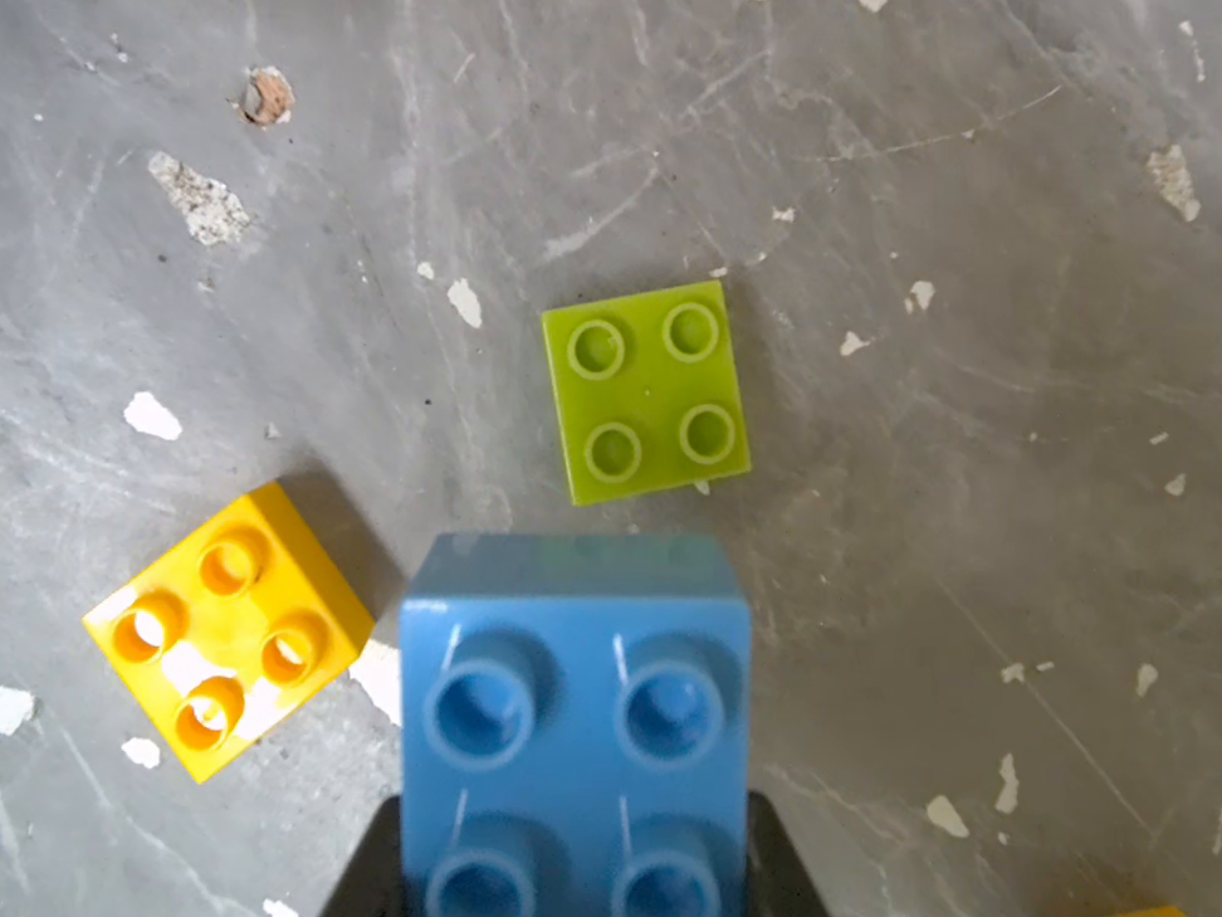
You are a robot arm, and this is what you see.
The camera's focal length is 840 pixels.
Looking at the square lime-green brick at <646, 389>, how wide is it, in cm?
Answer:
Around 3.2 centimetres
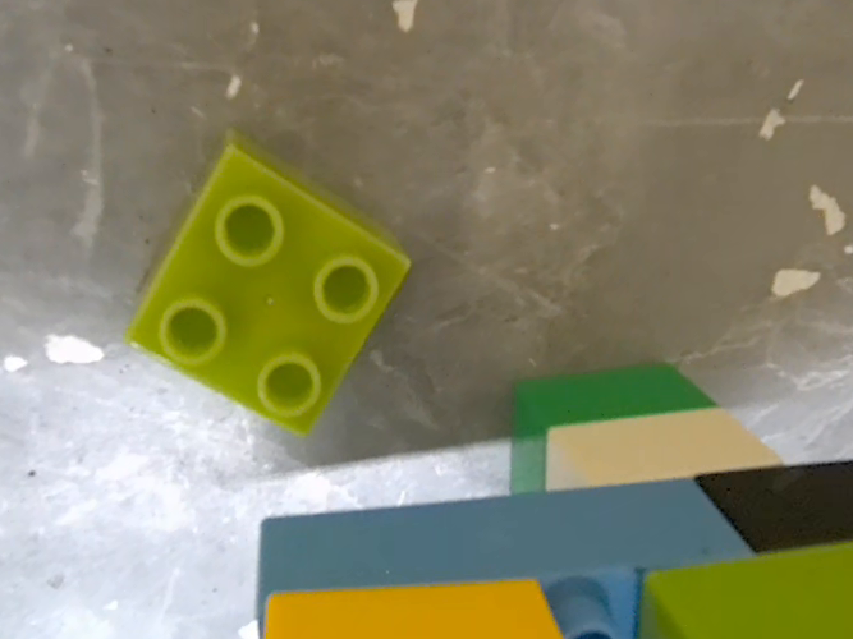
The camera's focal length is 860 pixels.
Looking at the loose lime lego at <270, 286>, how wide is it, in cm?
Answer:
Around 3.2 centimetres
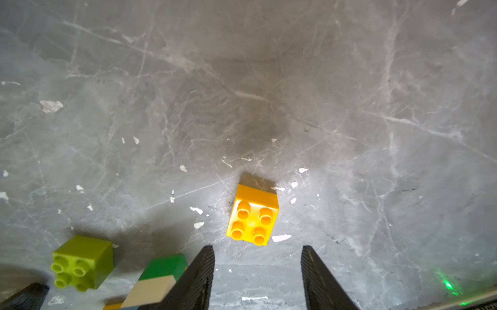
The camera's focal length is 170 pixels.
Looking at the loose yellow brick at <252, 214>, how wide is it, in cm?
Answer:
Around 3.1 centimetres
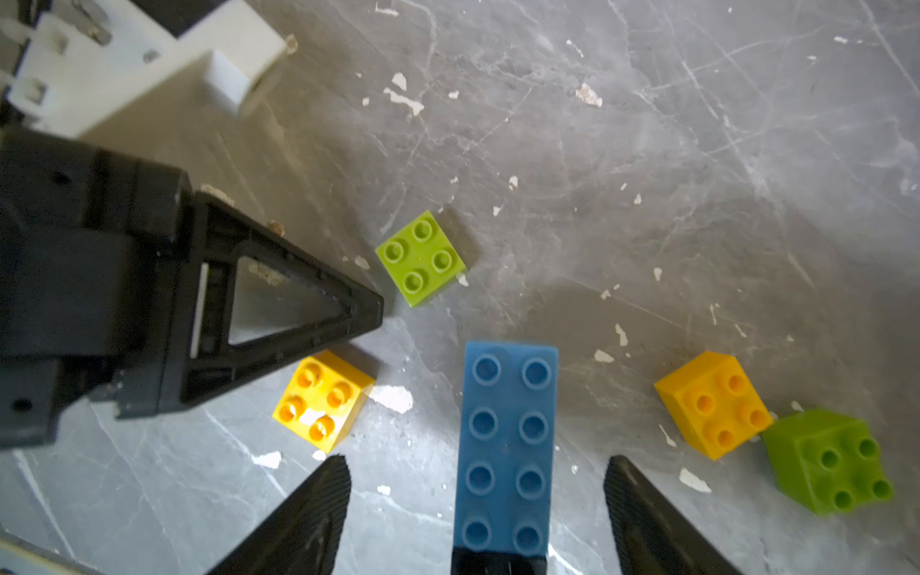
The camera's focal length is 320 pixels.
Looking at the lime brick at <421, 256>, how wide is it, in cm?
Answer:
Around 3.2 centimetres
